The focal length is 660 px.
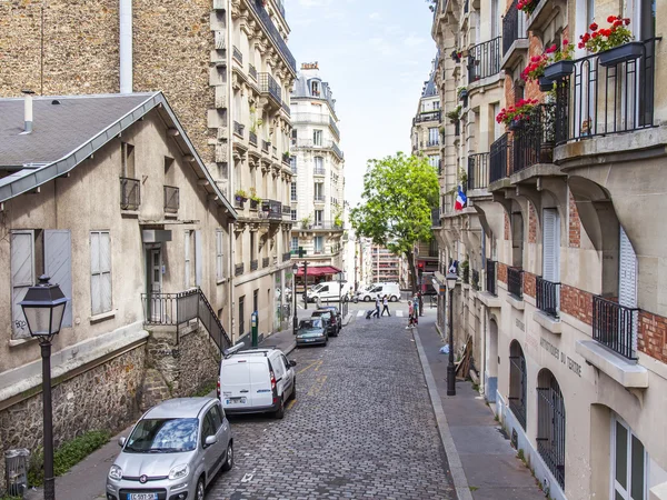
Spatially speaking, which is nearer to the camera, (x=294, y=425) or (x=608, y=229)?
(x=608, y=229)

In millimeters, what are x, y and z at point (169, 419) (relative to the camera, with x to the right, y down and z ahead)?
(-3138, 3244, 12703)

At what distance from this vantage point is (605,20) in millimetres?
8156

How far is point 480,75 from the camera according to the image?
20609 millimetres

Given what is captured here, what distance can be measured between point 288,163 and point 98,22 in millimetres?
16825

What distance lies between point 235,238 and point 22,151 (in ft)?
57.3

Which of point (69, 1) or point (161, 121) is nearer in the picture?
point (161, 121)

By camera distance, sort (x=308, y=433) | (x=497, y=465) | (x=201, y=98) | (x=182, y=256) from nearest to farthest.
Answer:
(x=497, y=465), (x=308, y=433), (x=182, y=256), (x=201, y=98)

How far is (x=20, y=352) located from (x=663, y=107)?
11320 millimetres

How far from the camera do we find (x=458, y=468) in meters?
14.1

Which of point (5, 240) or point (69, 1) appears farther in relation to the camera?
point (69, 1)

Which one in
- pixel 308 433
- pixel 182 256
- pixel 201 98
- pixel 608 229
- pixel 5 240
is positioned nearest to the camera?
pixel 608 229

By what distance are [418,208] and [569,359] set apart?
53.1m

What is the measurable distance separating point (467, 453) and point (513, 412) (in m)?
1.89

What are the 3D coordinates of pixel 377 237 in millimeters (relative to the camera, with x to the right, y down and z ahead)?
(4316, -1257, 65250)

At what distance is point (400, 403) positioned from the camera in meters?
21.1

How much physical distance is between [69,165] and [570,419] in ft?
35.3

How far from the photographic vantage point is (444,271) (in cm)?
3978

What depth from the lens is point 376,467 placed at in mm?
14445

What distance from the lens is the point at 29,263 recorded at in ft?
42.0

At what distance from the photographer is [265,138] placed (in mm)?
37344

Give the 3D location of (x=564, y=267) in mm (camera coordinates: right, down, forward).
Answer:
(3956, 295, 11383)

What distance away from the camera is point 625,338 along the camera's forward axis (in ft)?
26.7
